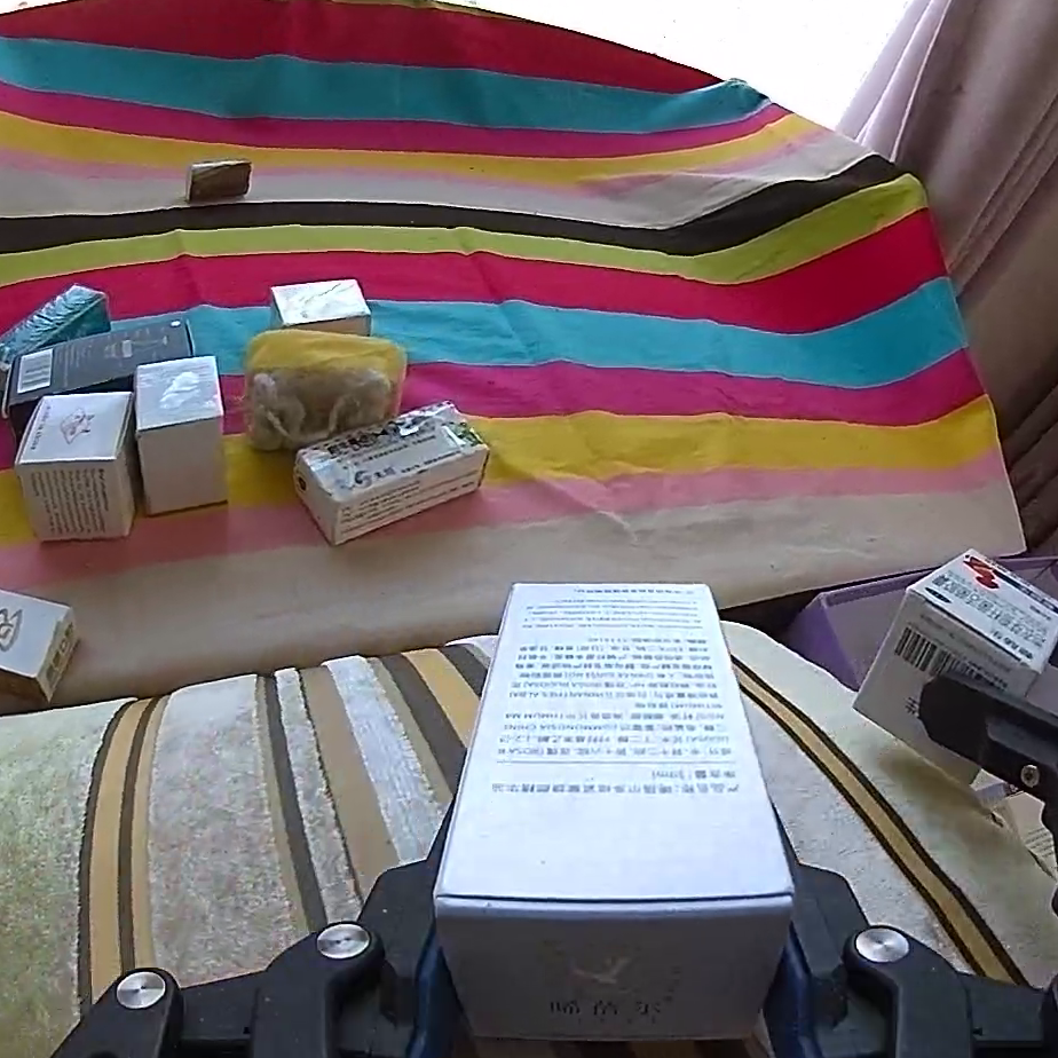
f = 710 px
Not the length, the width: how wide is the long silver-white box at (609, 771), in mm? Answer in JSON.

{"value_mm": 41}

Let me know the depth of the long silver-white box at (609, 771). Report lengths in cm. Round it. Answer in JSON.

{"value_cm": 9}

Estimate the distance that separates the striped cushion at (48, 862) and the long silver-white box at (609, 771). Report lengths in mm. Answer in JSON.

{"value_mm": 116}

